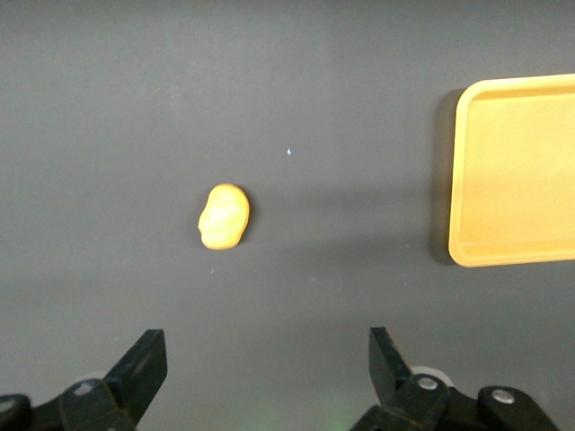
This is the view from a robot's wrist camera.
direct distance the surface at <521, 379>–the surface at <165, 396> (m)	0.63
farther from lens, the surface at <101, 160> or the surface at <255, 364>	surface at <255, 364>
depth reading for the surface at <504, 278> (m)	0.56
